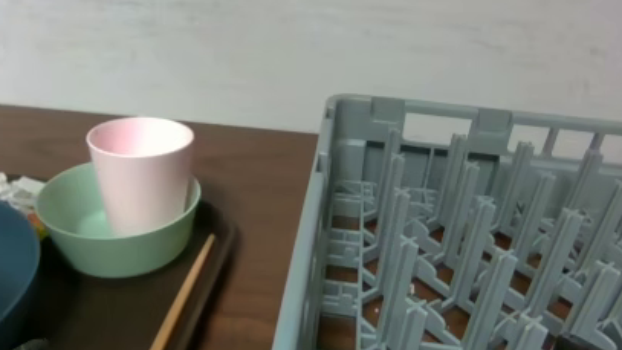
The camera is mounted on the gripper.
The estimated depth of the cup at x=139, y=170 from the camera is 333 mm.
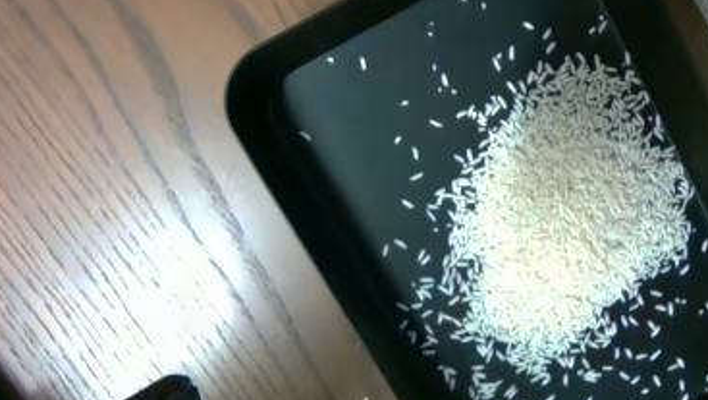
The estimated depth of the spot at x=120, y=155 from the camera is 314 mm.
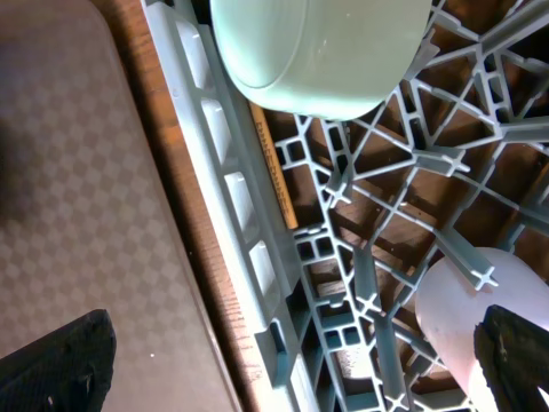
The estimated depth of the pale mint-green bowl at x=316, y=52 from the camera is 145 mm.
